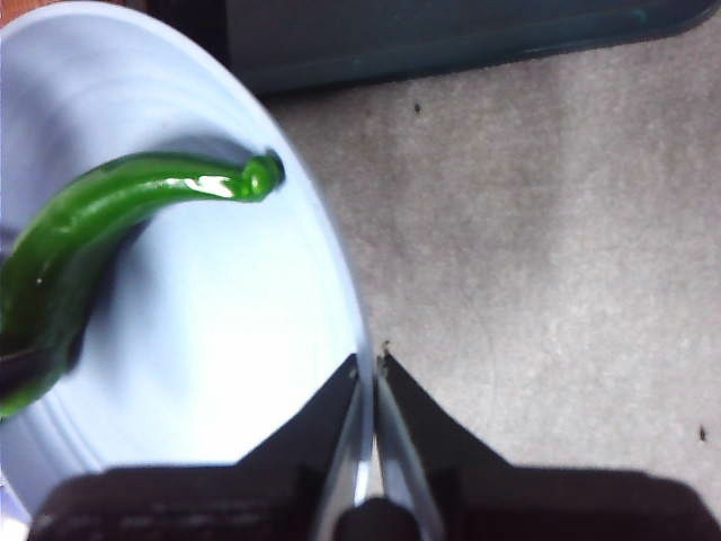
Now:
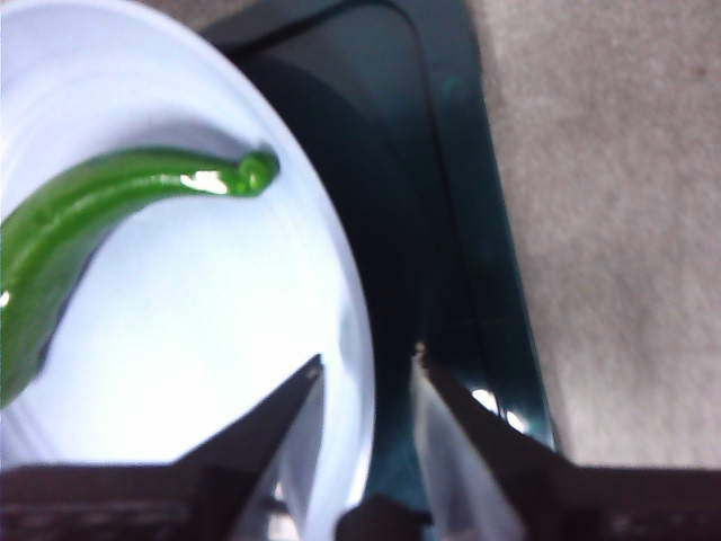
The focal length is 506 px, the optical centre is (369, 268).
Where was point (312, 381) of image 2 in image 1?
on the gripper
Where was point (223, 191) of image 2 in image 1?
moved
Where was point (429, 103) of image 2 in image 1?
out of view
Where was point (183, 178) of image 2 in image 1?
moved
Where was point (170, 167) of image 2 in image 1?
moved
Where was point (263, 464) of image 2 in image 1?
on the gripper
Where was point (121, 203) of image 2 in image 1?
moved
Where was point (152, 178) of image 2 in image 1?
moved
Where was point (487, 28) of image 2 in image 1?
out of view
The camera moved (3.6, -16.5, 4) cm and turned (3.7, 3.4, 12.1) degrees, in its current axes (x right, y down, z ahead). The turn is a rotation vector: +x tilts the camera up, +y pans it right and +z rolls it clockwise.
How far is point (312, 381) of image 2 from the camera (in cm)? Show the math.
Match in image 1: it moves with the camera, so can't triangulate
Estimated depth ≈ 11.1 cm
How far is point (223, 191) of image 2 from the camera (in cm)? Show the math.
Match in image 1: it moved, so can't triangulate
Estimated depth ≈ 13.6 cm
